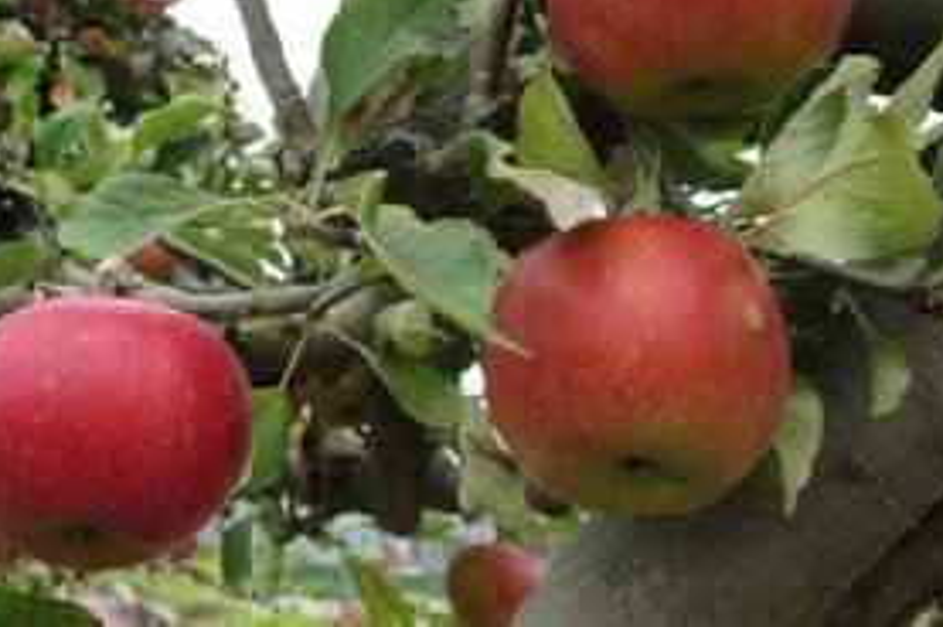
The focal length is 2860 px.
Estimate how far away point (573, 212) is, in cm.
74.9
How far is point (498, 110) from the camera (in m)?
0.808
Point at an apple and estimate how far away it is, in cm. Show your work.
Location: (638, 366)
Endpoints: (495, 311), (781, 417)
Span in pixels = sqrt((781 - 495)^2 + (417 - 311)^2) = 305 px
Physical span ≈ 8.0 cm
Distance = focal length * physical span / span in pixels = 2860 * 8.0 / 305 = 75.0 cm
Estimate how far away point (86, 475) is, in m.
0.800
